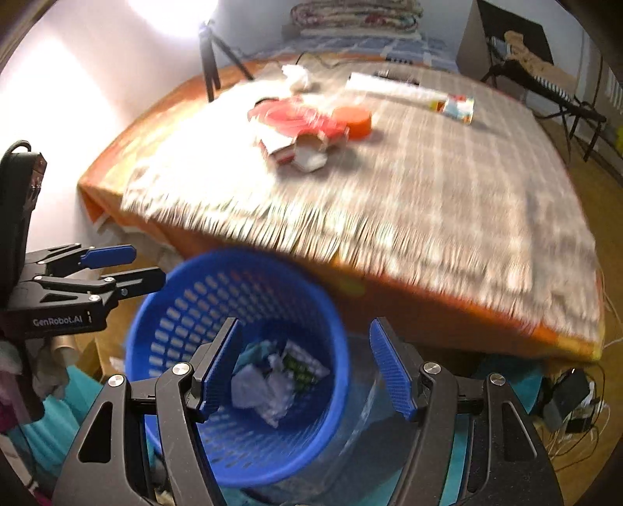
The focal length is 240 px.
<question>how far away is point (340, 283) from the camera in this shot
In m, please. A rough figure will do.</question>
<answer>0.19 meters</answer>
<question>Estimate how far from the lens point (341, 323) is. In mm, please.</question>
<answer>195 millimeters</answer>
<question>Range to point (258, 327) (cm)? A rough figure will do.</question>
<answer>42 centimeters</answer>
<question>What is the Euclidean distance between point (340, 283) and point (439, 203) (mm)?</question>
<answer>112 millimeters</answer>
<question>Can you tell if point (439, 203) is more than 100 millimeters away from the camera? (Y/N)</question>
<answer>Y</answer>
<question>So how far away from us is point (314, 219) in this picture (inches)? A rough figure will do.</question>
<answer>7 inches</answer>
